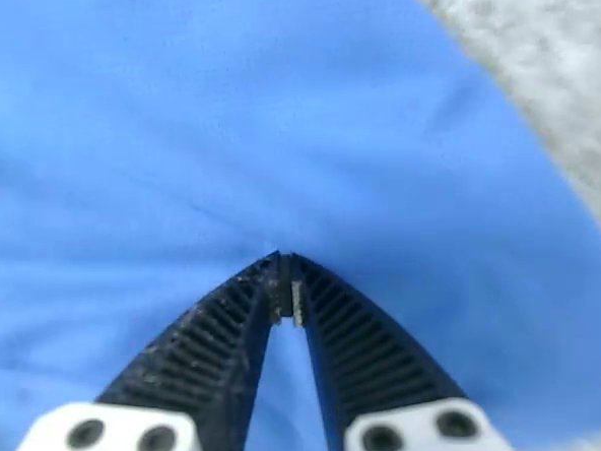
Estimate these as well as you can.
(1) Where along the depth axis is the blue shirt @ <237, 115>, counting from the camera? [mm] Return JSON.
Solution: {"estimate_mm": 117}
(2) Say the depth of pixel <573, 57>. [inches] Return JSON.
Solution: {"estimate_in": 4.3}
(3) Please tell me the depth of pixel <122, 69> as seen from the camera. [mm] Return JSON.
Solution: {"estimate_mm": 112}
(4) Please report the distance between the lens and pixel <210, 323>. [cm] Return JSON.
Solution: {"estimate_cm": 10.3}
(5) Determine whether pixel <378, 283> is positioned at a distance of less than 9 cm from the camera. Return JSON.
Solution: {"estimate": false}
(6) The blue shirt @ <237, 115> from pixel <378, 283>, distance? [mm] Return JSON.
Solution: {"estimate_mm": 63}
